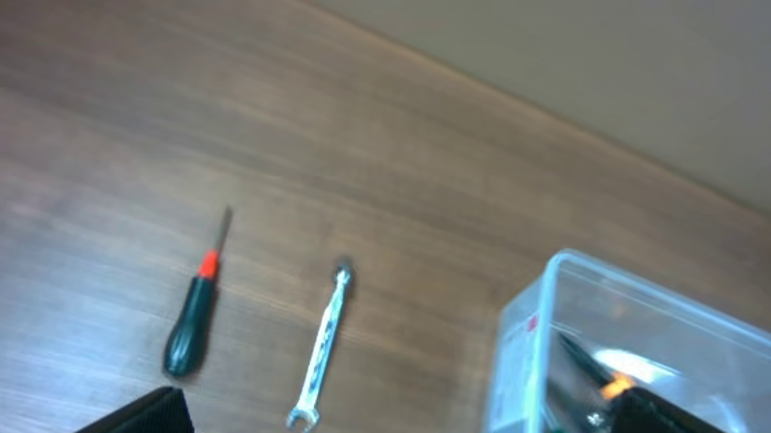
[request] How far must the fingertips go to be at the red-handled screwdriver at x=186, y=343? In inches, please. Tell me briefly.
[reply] I estimate 10.7 in.
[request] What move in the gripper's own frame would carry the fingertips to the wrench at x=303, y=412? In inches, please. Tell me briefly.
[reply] Travel 3.0 in left, 7.2 in down and 6.9 in forward.
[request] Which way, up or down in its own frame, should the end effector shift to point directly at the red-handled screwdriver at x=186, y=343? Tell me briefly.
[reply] It's down in the gripper's frame.
